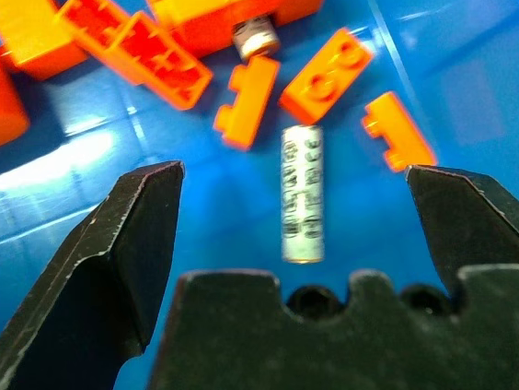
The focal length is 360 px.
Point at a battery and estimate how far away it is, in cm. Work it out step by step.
Position in the image: (303, 194)
Endpoints: (302, 125), (302, 263)
Span in the image = 263 − 125 = 138 px
True span ≈ 4.8 cm
Depth = focal length × true span ÷ span in the image = 360 × 4.8 ÷ 138 = 12.5 cm
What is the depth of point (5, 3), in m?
0.11
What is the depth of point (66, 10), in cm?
10.8
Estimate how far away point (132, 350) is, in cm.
6.8
